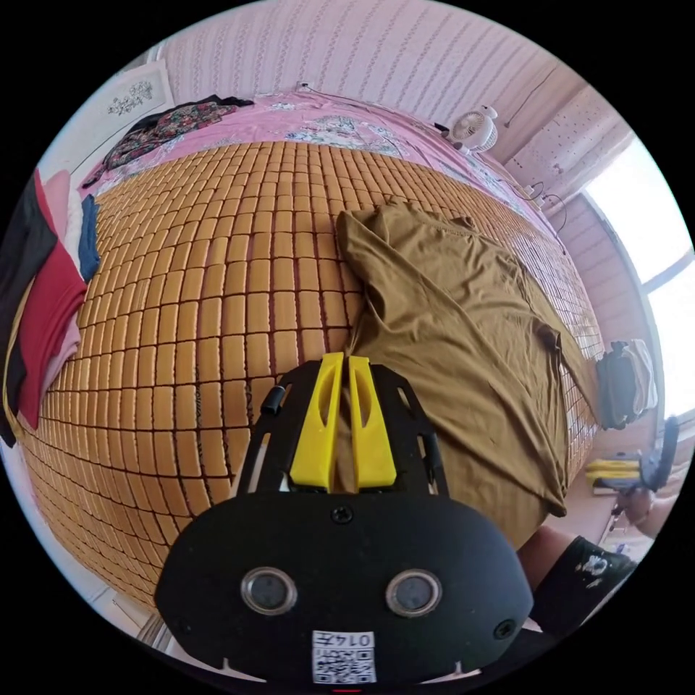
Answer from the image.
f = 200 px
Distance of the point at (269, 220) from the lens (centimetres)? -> 24.3 centimetres
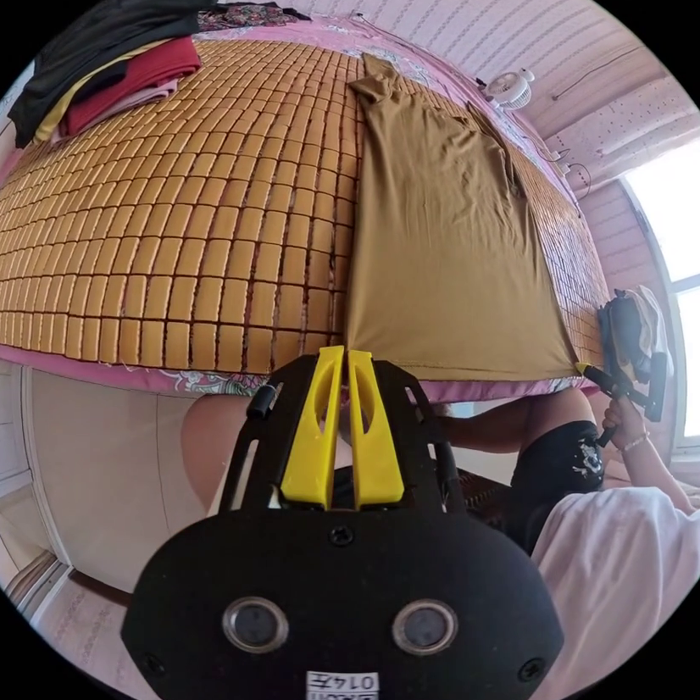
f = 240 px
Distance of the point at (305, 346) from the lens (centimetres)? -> 24.8 centimetres
